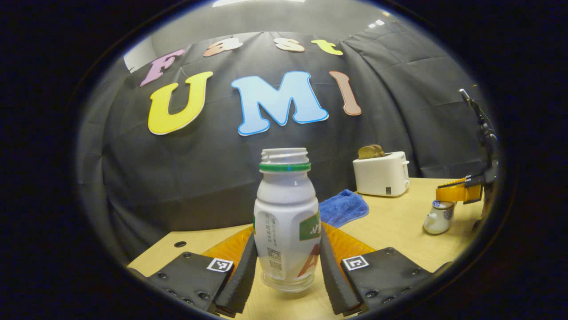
what depth is point (325, 263) at
Give it in inches. Reply in plain English.

Close to 2.8 in.

Depth estimate for point (337, 200), please. Give it in inches. Reply in plain English.

Its depth is about 18.1 in.

how far is point (337, 200) from point (290, 226) in real life
Give it in inches. Reply in plain English.

About 16.8 in apart.

Order point (290, 226) and point (348, 131) by distance to the camera: which is closest? Reply in plain English.

Going with point (290, 226).

Check which of point (226, 150) and point (354, 232) is farther from the camera. Reply in plain English.

Point (226, 150) is more distant.

Tell me the distance from the viewpoint to point (306, 235). Give it in inches. Reply in plain English.

3.6 in, roughly.

distance point (306, 235) and point (348, 131)
Give it in inches. Reply in plain English.

~24.5 in

